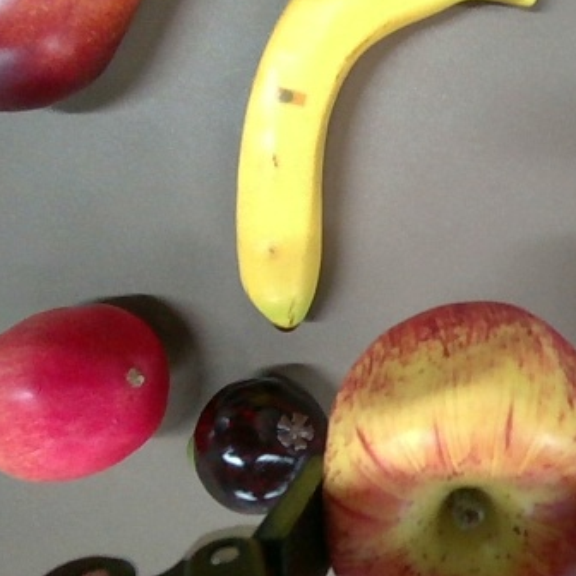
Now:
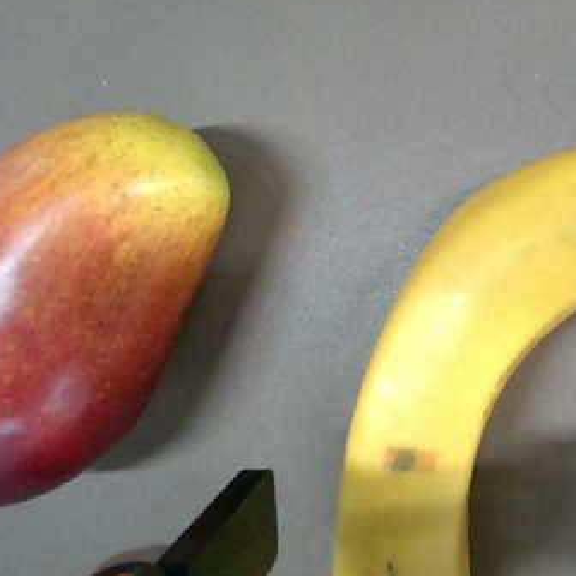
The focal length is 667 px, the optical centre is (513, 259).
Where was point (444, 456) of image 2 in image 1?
[311, 98]
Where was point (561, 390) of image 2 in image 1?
[388, 85]
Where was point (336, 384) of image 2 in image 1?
[243, 67]
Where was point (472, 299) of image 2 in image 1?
[333, 5]
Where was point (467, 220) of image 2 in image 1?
out of view
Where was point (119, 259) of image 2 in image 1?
out of view
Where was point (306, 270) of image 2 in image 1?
out of view
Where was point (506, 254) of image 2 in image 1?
out of view
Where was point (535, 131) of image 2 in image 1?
out of view
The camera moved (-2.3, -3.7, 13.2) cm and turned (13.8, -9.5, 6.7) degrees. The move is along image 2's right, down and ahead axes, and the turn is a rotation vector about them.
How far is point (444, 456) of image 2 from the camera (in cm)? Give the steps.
Match in image 1: (311, 98)
Lens distortion: small
Corrected for the turn = (311, 98) rotated by (-13.8, 9.5, -6.7) degrees = (423, 281)
Parallax in y = 281 − 456 = -175 px
Pixels from centre = 281 − 259 = 22 px
Depth = (focal length × move down − pixels from centre × move ahead) ÷ parallax = (667 × (-3.7) − 22 × 13.2) ÷ (-175) = (-2467.9 − 290.4) ÷ (-175) = -2758.3 ÷ (-175) = 15.8 cm
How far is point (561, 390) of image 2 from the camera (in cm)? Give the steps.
Match in image 1: (388, 85)
Lens distortion: small
Corrected for the turn = (388, 85) rotated by (-13.8, 9.5, -6.7) degrees = (493, 260)
Parallax in y = 260 − 390 = -130 px
Pixels from centre = 260 − 259 = 1 px
Depth = (focal length × move down − pixels from centre × move ahead) ÷ parallax = (667 × (-3.7) − 1 × 13.2) ÷ (-130) = (-2467.9 − 13.2) ÷ (-130) = -2481.1 ÷ (-130) = 19.1 cm
